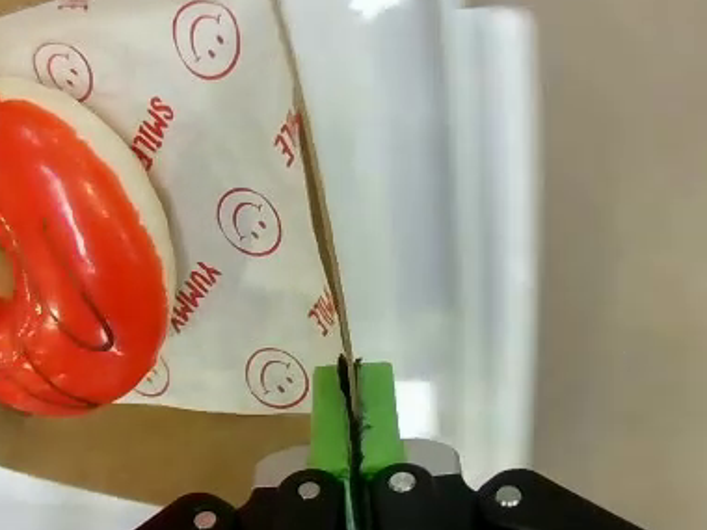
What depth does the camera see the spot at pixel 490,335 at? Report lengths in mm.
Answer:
183 mm
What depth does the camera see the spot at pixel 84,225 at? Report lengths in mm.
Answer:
139 mm
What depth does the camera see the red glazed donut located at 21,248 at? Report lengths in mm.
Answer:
142 mm
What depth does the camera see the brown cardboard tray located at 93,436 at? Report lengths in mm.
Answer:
199 mm
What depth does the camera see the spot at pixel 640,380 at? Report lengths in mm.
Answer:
227 mm
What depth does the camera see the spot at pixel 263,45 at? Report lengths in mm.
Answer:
153 mm
